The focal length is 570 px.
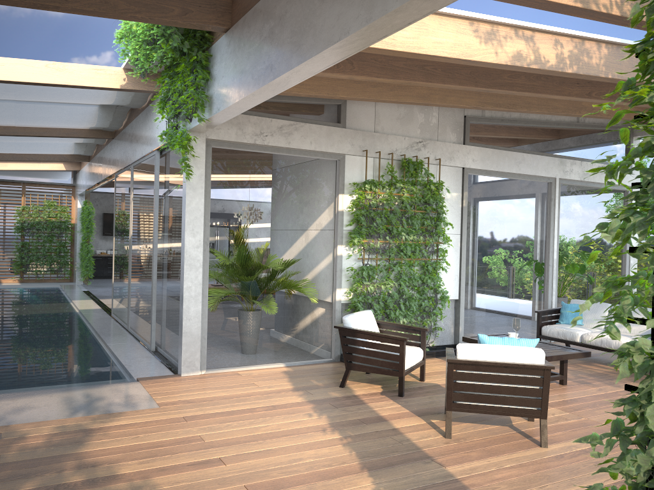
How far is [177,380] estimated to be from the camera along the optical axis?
239 inches

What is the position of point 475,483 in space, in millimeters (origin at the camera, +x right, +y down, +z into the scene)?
(960, 1547, 3662)

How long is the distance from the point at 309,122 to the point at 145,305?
3522 millimetres

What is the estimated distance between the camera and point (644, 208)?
1.72 metres

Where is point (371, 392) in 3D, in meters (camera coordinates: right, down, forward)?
(0.46, 1.51, 5.82)

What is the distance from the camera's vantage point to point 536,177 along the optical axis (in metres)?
8.90

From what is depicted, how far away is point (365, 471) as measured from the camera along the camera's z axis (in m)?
3.82

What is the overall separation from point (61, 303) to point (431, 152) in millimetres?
9584

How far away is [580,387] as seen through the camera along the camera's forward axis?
20.5 feet

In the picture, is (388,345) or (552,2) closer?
(552,2)

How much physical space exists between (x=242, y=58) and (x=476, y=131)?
4.64 metres

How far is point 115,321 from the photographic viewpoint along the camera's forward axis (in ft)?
33.4

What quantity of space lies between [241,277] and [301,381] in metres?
1.40

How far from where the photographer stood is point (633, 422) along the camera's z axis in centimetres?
179

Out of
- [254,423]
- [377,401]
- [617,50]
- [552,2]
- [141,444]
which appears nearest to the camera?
[552,2]

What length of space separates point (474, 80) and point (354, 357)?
3.37m

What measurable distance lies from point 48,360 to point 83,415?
9.14ft

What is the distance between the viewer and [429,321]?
8.05m

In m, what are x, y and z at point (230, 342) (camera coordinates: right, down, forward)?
(-1.12, 1.14, 6.57)

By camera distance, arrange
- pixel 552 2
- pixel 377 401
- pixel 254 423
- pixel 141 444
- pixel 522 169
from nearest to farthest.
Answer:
1. pixel 552 2
2. pixel 141 444
3. pixel 254 423
4. pixel 377 401
5. pixel 522 169

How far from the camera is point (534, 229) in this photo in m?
8.96

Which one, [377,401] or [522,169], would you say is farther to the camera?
[522,169]

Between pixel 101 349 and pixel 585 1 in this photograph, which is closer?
pixel 585 1
